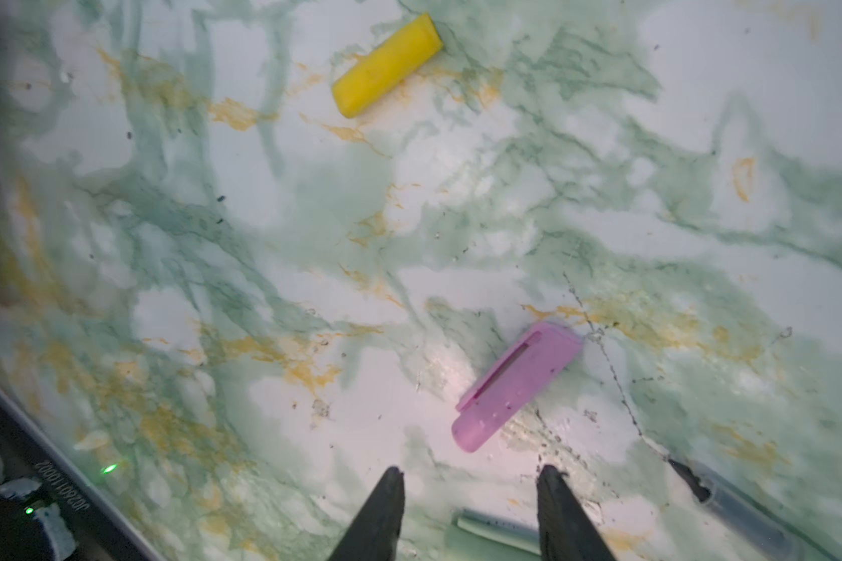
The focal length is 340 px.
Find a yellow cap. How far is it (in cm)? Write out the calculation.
Location: (386, 63)
Opposite edges: (336, 104), (436, 29)
Size in the image = √((436 - 336)² + (104 - 29)²) = 125 px
True size ≈ 4.2 cm
Depth = focal length × true size / size in the image = 340 × 4.2 / 125 = 11.4 cm
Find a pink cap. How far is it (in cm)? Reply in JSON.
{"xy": [517, 385], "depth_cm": 11.8}
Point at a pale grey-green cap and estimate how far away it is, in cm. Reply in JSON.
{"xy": [497, 532], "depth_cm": 13.8}
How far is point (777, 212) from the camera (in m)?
0.101
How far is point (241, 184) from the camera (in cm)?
15.2
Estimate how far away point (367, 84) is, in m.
0.119
